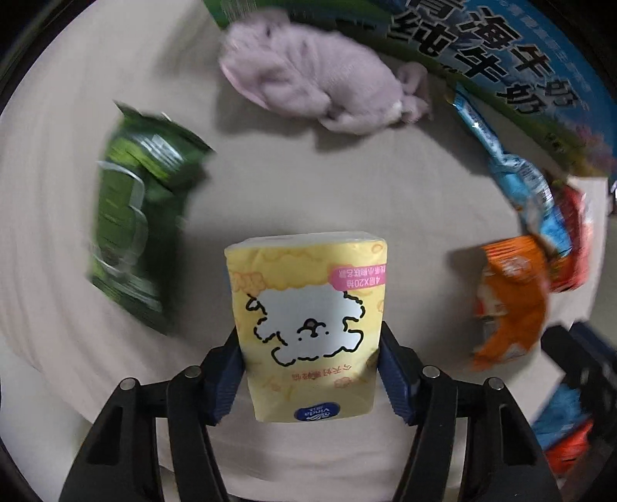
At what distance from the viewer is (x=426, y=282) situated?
13.0 cm

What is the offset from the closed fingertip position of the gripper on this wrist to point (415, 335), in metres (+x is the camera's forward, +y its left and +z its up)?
(0.003, -0.066, -0.011)

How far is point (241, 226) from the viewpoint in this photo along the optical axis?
13.0cm

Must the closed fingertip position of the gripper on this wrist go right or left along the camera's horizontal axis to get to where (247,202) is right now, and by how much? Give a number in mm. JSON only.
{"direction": "left", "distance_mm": 35}

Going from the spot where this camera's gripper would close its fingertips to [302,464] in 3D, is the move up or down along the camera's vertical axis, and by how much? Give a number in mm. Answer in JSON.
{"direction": "down", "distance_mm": 136}

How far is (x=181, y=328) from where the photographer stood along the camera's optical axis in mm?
138

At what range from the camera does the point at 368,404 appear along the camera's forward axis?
0.097m

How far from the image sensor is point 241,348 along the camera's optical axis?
8.8 centimetres

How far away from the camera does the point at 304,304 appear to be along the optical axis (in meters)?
0.082

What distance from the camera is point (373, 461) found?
0.145m

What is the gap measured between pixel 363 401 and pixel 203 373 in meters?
0.073

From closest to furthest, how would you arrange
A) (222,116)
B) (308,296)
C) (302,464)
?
1. (308,296)
2. (222,116)
3. (302,464)

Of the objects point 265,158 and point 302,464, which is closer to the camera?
point 265,158

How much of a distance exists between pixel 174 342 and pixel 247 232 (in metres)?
0.094

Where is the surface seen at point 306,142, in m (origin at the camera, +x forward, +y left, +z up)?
(0.123, 0.002, 0.069)

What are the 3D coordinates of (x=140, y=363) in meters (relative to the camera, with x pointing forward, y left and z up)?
(0.141, 0.136, -0.081)

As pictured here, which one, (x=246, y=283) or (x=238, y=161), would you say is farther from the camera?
(x=238, y=161)

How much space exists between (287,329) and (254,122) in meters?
0.118

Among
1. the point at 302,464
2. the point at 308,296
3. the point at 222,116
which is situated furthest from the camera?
the point at 302,464

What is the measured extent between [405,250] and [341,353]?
0.072 meters

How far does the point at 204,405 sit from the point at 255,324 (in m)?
0.036

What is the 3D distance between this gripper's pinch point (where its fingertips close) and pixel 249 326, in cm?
5.1

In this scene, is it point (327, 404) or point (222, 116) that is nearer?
point (327, 404)

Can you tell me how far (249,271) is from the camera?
85 mm

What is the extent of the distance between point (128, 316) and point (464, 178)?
25.5cm

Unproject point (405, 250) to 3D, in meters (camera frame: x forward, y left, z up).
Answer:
(0.128, -0.055, 0.007)

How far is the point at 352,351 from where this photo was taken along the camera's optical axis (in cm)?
9.0
